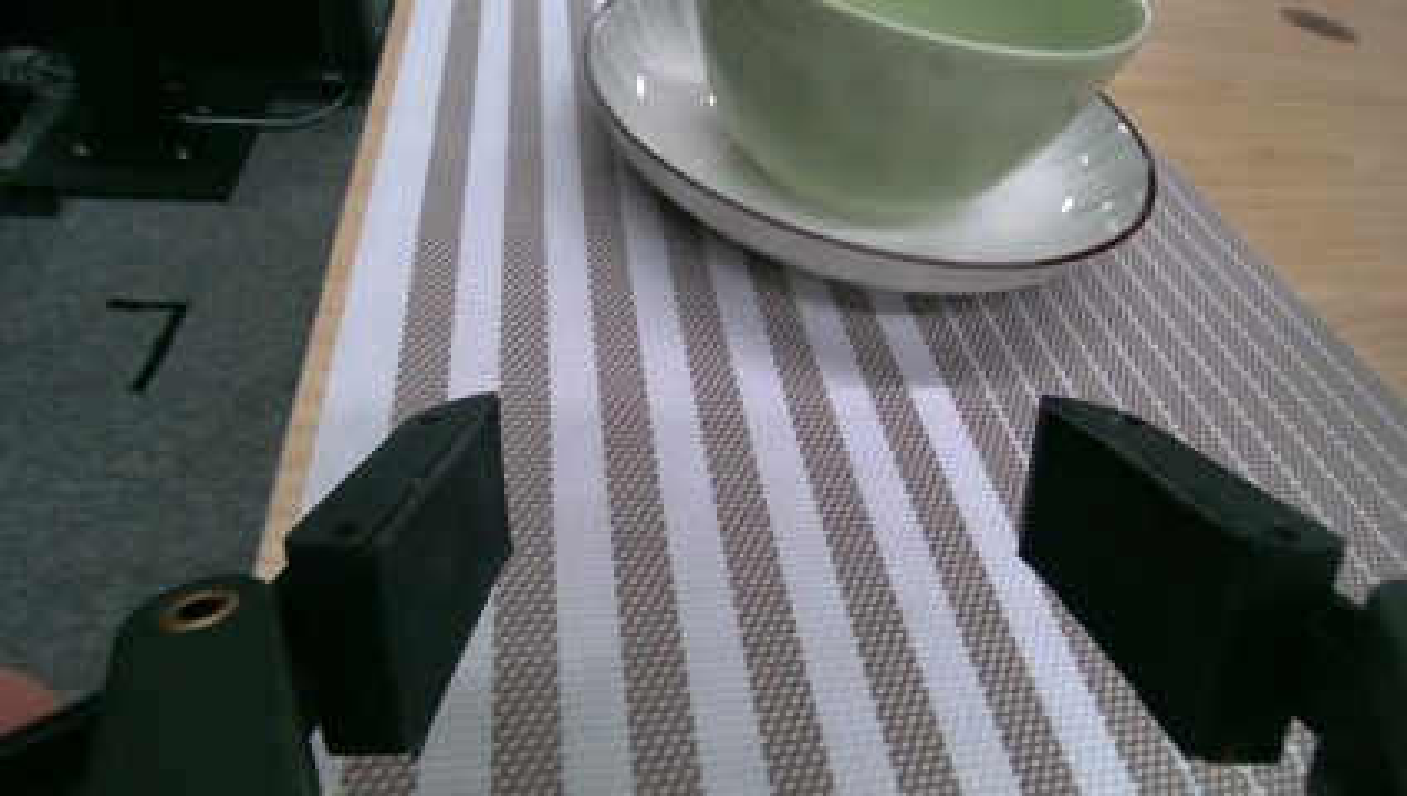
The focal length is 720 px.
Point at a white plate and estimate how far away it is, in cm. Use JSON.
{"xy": [1003, 240], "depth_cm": 22.2}
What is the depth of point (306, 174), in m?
1.181
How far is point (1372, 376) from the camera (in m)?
0.222
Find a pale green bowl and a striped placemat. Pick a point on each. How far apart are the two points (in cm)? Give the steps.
Pale green bowl: at (897, 97), depth ≈ 16.3 cm
Striped placemat: at (774, 625), depth ≈ 13.9 cm
Difference in the image plane ≈ 11.6 cm
Depth difference = 16.3 − 13.9 = 2.4 cm
Total distance = √(difference in the image plane² + depth difference²) = √(11.6² + 2.4²) = 11.8 cm
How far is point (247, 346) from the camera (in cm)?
94.3
